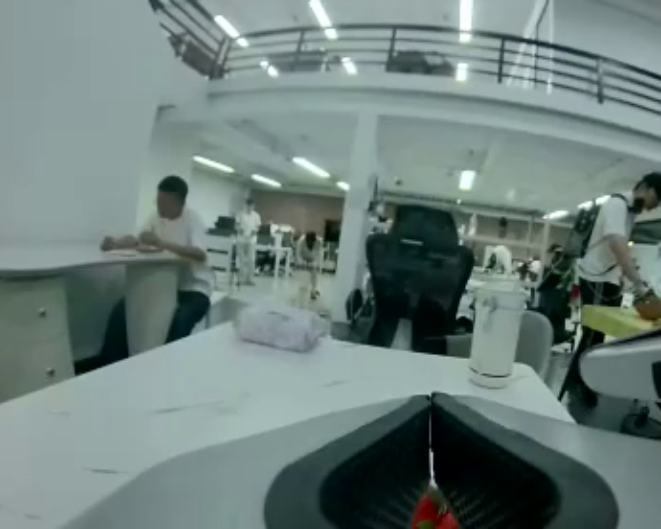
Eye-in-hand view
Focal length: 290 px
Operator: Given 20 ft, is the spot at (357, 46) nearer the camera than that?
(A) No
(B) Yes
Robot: B
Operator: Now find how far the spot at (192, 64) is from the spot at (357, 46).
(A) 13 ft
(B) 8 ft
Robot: B
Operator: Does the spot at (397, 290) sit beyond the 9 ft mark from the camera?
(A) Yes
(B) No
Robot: B
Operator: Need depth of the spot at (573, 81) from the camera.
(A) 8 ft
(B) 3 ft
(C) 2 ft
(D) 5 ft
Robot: A
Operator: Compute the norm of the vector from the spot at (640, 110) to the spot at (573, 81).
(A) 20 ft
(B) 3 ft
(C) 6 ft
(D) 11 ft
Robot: B
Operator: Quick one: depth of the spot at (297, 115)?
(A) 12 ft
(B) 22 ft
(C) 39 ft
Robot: A
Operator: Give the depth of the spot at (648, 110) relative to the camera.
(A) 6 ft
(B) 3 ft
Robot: A
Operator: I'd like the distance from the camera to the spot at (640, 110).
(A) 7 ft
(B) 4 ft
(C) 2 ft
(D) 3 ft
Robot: A
